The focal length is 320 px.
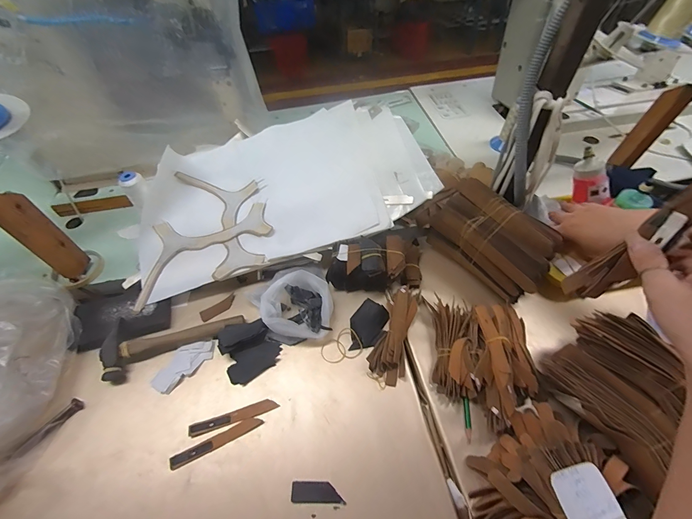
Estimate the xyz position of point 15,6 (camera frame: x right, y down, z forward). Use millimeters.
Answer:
(-512, -391, 500)

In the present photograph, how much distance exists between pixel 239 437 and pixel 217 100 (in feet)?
2.099

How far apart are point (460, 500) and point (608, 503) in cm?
15.3

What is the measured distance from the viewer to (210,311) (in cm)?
56.9

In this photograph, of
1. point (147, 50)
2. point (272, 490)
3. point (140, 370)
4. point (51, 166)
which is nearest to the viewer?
point (272, 490)

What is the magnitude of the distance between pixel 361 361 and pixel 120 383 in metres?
0.377

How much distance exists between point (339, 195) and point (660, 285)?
47.1cm

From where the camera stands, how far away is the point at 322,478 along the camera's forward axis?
1.369 ft

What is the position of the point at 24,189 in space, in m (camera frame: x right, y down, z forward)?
(-0.663, -0.144, 0.667)

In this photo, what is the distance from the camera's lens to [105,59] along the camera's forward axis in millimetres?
557

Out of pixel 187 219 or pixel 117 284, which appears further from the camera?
pixel 187 219

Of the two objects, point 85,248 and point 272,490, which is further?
point 85,248

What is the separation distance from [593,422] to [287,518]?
0.396 meters

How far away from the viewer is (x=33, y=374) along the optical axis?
45.7 centimetres

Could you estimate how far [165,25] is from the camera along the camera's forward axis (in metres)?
0.559

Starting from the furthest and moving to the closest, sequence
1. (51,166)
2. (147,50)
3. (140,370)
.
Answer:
(51,166), (147,50), (140,370)

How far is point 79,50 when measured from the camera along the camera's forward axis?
538 millimetres

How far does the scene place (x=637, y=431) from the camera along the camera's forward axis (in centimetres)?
37.8

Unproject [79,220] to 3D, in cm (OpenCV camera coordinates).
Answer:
(-55.4, -8.2, 67.2)

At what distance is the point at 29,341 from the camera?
0.484 meters

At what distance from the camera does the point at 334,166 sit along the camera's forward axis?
64.7 centimetres

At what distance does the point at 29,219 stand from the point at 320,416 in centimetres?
52.4
